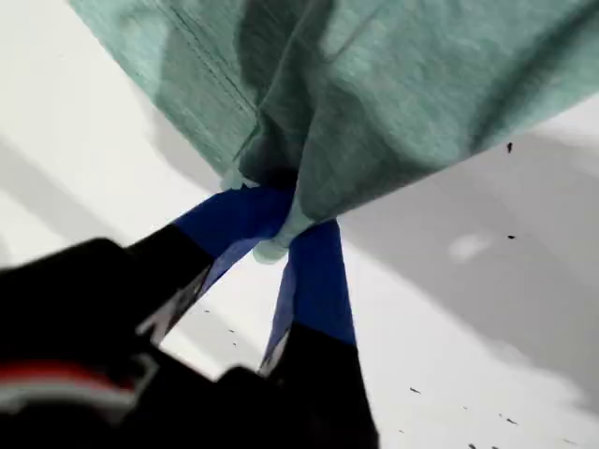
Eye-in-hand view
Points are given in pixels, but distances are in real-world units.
distance between pixel (451, 348) and pixel (454, 319):
1.6 cm
depth difference (pixel (451, 348) farther than pixel (562, 278)):
3.4 cm
larger camera distance pixel (592, 418) or pixel (583, 294):
pixel (592, 418)
pixel (454, 319) camera depth:
17.5 cm
sensor-to-pixel (500, 383) distance:
18.6 cm
pixel (583, 294) distance from pixel (500, 383):
5.6 cm
